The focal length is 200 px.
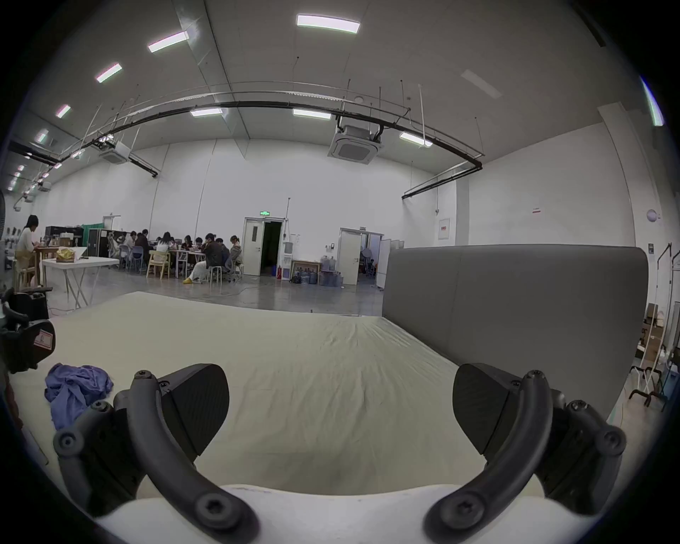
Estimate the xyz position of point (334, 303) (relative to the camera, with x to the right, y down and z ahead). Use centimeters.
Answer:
(-10.5, 66.9, 432.3)

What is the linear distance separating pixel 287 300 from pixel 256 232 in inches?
156.23

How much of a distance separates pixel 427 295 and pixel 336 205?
22.694ft

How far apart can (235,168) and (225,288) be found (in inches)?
196.76

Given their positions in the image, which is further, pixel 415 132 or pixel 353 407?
pixel 415 132

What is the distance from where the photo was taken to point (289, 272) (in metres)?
6.821

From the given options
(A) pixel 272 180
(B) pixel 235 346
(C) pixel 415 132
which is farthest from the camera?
(A) pixel 272 180

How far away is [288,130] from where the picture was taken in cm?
598.4

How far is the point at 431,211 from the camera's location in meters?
8.219

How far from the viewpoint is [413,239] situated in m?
8.112

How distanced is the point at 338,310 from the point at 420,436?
3346 millimetres

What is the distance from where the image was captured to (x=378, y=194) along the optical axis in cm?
764.7

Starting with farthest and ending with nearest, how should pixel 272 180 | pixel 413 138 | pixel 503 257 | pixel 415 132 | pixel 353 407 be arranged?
pixel 272 180, pixel 413 138, pixel 415 132, pixel 503 257, pixel 353 407

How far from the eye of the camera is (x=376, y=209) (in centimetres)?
767.3

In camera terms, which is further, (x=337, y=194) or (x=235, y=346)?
(x=337, y=194)

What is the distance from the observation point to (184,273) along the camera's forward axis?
4546 mm

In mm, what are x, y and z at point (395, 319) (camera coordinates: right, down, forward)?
(361, 306, 1260)

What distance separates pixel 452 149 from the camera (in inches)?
140.32

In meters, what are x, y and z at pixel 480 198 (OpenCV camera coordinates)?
(5.605, -2.922, 6.393)

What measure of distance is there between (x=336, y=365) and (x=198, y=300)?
3149 millimetres

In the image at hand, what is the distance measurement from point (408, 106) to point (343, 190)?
3.931 metres

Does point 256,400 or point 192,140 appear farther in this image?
point 192,140

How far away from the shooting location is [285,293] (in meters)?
4.693
